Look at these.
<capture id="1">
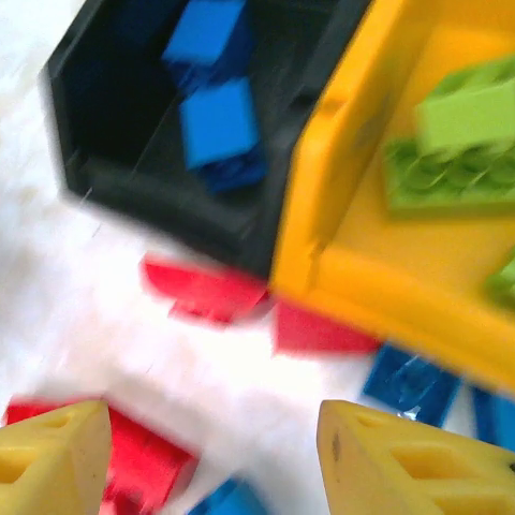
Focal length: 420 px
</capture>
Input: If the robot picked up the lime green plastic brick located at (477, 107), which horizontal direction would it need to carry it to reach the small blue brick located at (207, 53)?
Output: Left
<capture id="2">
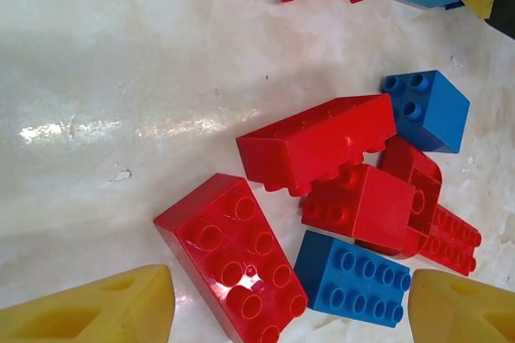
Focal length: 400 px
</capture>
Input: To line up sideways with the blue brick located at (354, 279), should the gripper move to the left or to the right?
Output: Right
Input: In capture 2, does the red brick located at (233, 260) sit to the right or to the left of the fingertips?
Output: Left
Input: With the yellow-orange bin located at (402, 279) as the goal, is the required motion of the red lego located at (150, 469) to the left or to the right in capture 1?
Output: Right
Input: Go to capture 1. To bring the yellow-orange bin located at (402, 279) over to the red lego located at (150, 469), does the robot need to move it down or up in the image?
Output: Down
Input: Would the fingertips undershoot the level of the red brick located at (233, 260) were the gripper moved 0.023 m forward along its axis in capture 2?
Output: Yes
